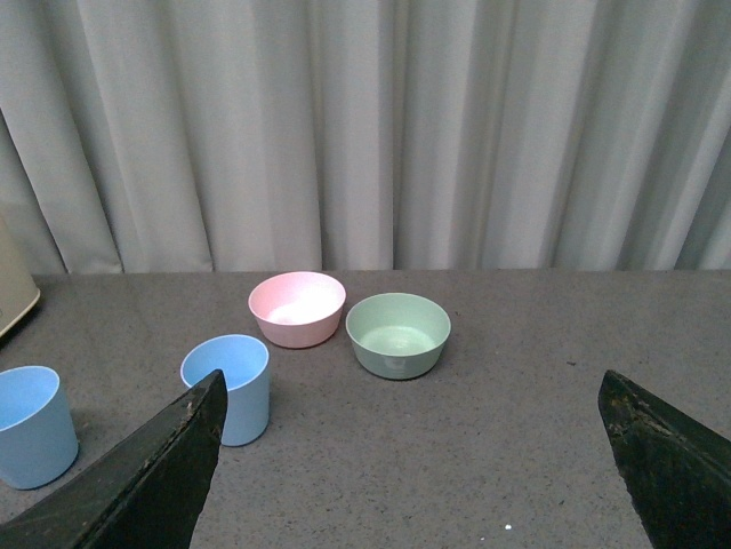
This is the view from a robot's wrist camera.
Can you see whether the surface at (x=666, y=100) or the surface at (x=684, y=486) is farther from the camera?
surface at (x=666, y=100)

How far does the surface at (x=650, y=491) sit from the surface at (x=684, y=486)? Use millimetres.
9

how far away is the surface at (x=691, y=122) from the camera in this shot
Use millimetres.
631

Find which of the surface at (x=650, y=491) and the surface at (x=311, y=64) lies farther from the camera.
surface at (x=311, y=64)

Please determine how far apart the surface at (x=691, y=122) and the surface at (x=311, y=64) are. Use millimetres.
532

